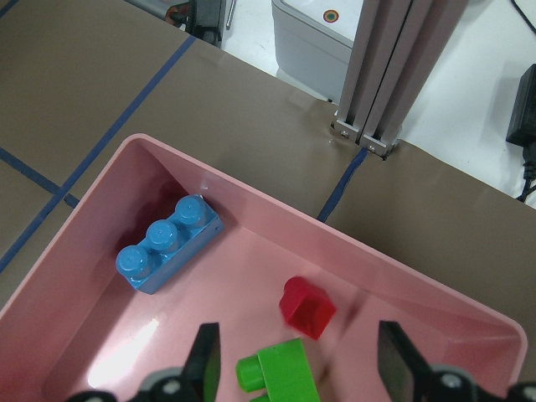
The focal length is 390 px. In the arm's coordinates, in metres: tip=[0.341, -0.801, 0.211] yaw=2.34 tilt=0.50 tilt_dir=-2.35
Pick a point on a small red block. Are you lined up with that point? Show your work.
Small red block: at (307, 309)
Spot straight below the gripper: (291, 353)
Gap right in the image ≈ 0.016 m
Gap up in the image ≈ 0.036 m
Image right, in the arm's axes = (cos(yaw), sin(yaw)) = (cos(2.34), sin(2.34)) = (-0.696, 0.718)
Image up, in the arm's axes = (-sin(yaw), cos(yaw)) = (-0.718, -0.696)
Move = gap right × image right + gap up × image up = 0.016 × (-0.696, 0.718) + 0.036 × (-0.718, -0.696) = (-0.037, -0.014) m
New position = tip + move = (0.341, -0.801) + (-0.037, -0.014) = (0.304, -0.815) m
Distance to move = √((-0.037)² + (-0.014)²) = 0.040 m
Lined up (within 0.02 m)? 0.040 ≥ 0.02, so no
